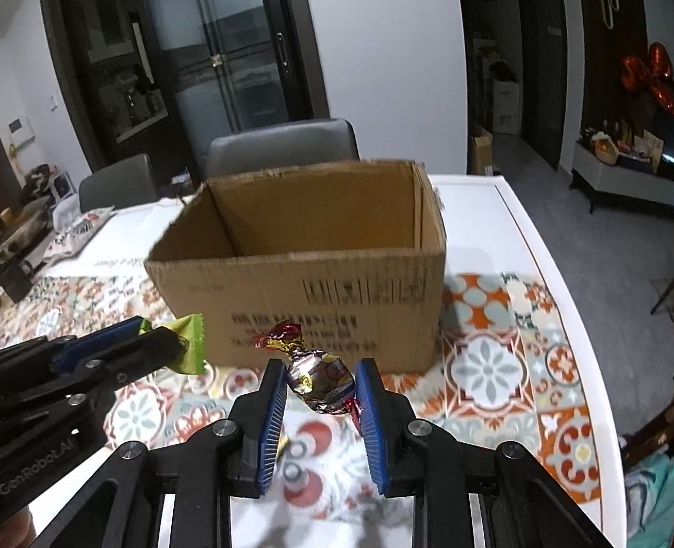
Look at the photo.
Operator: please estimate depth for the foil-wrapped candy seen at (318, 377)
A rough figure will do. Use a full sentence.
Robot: The depth of the foil-wrapped candy seen at (318, 377) is 4 inches.
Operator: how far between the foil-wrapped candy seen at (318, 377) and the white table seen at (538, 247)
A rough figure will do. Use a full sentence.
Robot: The actual distance between the foil-wrapped candy seen at (318, 377) and the white table seen at (538, 247) is close to 17 inches.
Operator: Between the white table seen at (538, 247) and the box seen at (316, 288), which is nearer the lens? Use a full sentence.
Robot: Measured from the camera, the closer of the box seen at (316, 288) and the white table seen at (538, 247) is the box.
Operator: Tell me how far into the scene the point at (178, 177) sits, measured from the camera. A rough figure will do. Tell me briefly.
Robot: The depth of the point at (178, 177) is 87 inches.
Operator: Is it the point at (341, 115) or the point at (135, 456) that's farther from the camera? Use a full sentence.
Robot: Between the point at (341, 115) and the point at (135, 456), the greater distance from the camera belongs to the point at (341, 115).
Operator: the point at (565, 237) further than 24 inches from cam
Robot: yep
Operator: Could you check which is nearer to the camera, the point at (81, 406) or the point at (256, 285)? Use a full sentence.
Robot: Comparing how far the point at (81, 406) and the point at (256, 285) are from the camera, the nearer is the point at (81, 406).
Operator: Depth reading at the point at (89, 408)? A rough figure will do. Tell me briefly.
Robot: The point at (89, 408) sits 3 inches from the camera.
